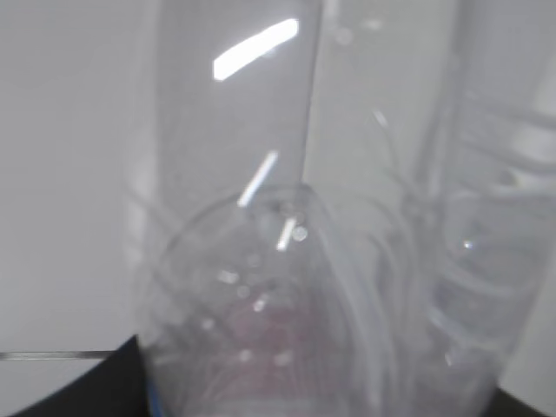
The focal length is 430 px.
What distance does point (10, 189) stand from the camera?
29.8cm

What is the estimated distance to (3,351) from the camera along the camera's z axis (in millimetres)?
319

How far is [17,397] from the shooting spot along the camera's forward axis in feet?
1.05

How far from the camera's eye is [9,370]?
1.044 ft

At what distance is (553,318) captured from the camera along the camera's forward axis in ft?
0.82
